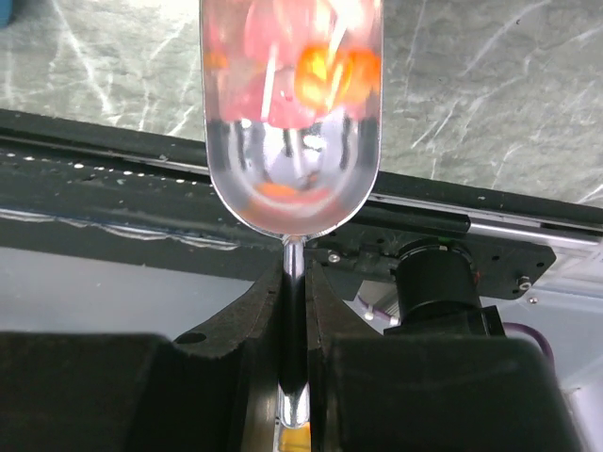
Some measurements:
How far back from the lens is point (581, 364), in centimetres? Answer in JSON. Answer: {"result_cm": 44.4}
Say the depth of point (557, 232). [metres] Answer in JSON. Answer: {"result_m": 0.307}
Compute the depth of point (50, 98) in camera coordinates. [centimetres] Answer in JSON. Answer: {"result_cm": 25.2}
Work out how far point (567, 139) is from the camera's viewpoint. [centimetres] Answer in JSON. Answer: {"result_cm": 24.5}
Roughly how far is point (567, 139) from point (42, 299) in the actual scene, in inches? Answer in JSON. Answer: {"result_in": 21.1}
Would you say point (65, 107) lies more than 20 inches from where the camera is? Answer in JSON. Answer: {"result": false}
